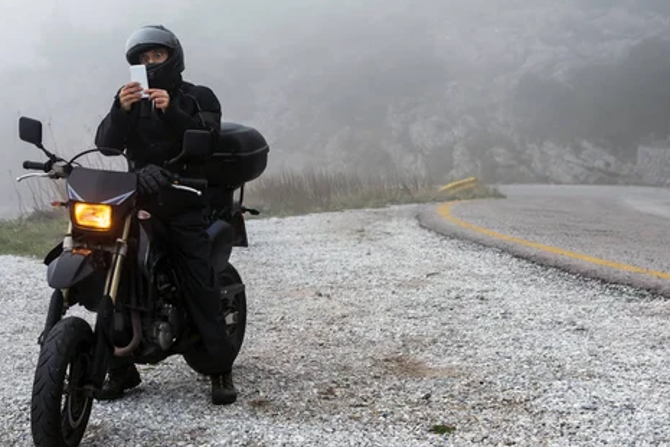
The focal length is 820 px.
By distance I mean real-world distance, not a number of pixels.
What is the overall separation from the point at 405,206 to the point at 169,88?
1183 centimetres

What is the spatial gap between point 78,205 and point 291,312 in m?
3.00

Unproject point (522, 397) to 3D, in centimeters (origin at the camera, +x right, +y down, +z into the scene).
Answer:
(90, 84, 392)

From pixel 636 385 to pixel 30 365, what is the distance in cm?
335

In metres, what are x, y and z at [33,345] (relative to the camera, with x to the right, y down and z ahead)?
(-1.93, 0.78, 5.36)

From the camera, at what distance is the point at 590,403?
3763 millimetres

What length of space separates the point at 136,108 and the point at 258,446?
172cm

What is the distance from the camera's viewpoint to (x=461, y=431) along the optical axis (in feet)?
11.4

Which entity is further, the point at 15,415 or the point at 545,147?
the point at 545,147

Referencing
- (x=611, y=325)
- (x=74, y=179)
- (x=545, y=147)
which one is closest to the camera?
(x=74, y=179)

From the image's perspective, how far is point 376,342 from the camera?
5.24 m

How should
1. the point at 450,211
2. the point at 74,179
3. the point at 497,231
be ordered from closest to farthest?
the point at 74,179, the point at 497,231, the point at 450,211

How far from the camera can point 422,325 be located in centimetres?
567

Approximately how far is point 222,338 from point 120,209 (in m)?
0.94

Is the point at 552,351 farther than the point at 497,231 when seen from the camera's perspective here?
No

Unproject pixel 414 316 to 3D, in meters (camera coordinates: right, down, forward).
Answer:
(0.58, 0.67, 5.94)

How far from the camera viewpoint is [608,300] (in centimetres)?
610

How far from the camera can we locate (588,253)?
8.05 m

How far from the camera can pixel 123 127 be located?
3999mm

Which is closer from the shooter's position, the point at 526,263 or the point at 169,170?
the point at 169,170

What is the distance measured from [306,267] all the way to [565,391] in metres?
4.56

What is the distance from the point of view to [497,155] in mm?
46964

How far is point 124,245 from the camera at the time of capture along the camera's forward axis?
11.5ft
